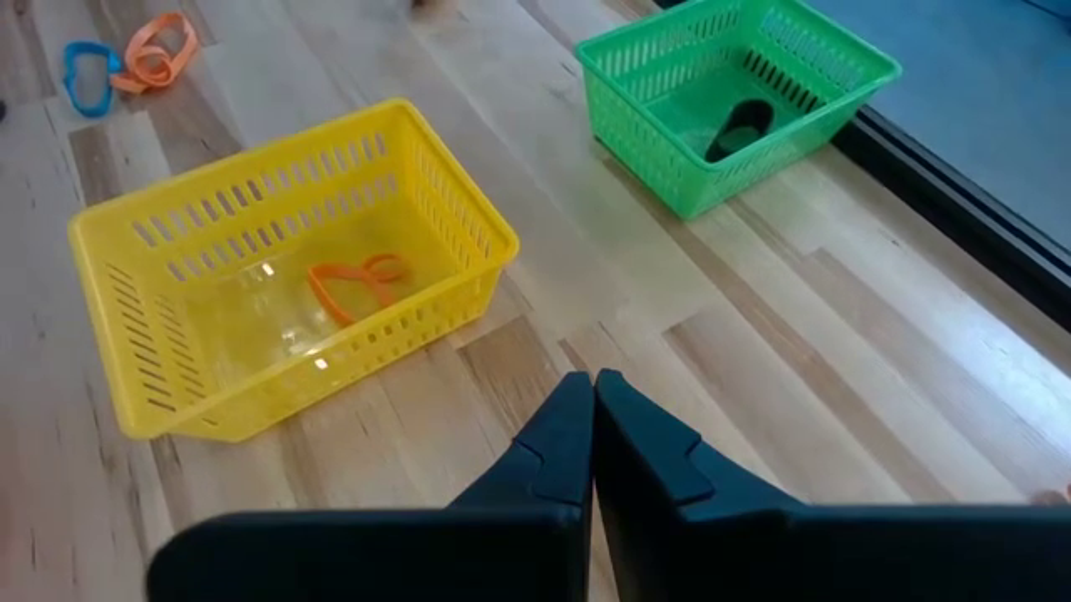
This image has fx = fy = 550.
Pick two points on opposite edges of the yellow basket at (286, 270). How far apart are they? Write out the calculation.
Physical span: about 15.2 cm
Edge pixels: (99, 348), (492, 204)
Span in pixels = sqrt((492 - 99)^2 + (348 - 204)^2) = 419 px
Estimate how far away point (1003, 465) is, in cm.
24.2
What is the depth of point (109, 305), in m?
0.203
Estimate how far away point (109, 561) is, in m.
0.205
